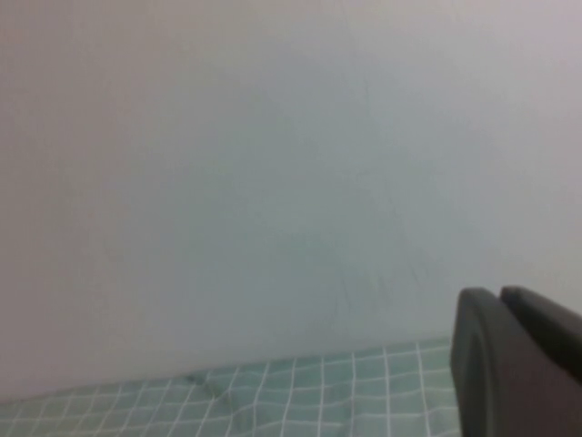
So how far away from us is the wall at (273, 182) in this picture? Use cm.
72 centimetres.
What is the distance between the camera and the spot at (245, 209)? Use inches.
29 inches.
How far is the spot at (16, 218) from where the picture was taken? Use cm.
80 centimetres.
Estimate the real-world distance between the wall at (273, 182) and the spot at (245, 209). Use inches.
2 inches.
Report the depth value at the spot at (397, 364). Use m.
0.77 metres.
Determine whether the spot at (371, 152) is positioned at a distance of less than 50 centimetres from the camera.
No.
